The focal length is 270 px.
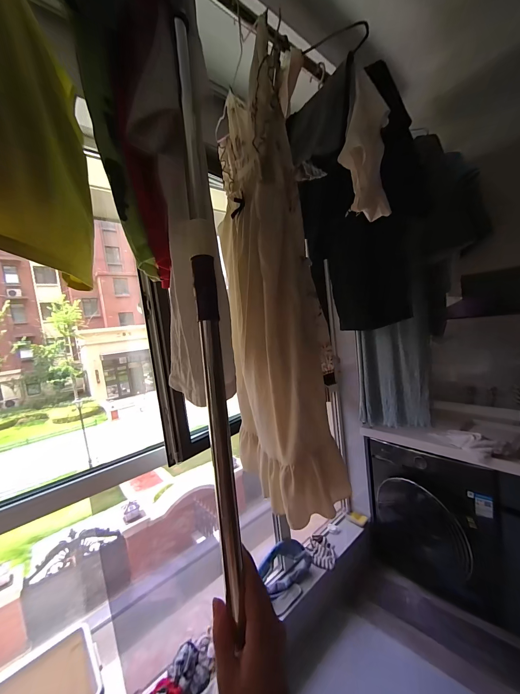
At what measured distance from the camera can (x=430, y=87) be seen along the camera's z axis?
1108 millimetres

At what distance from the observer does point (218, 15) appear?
618 millimetres

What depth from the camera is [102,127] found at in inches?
12.89

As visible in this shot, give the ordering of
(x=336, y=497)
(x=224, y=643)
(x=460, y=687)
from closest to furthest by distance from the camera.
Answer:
(x=224, y=643) → (x=336, y=497) → (x=460, y=687)

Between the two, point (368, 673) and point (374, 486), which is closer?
point (368, 673)

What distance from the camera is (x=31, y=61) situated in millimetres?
396

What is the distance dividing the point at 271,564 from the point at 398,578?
2.323ft

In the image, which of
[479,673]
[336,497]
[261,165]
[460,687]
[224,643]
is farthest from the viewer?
[479,673]

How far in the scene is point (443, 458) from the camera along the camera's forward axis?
1354 mm

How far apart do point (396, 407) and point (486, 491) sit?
680 millimetres

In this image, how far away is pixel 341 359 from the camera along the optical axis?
1751 mm

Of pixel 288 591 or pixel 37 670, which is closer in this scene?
pixel 37 670

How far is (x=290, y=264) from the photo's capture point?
0.55 metres

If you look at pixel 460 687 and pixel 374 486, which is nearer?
pixel 460 687

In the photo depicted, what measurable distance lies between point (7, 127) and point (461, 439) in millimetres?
1789

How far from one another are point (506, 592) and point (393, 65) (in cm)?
227.2

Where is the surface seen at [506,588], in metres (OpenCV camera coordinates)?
(1.043, 1.025, 1.137)

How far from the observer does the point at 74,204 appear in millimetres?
432

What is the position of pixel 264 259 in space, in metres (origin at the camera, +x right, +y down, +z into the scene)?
(0.009, -0.176, 0.543)

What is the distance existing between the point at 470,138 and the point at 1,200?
155.1 cm

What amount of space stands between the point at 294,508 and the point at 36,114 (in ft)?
2.62

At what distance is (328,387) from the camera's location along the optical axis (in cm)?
172.2

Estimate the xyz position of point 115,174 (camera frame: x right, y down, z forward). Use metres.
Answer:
(-0.181, -0.217, 0.337)
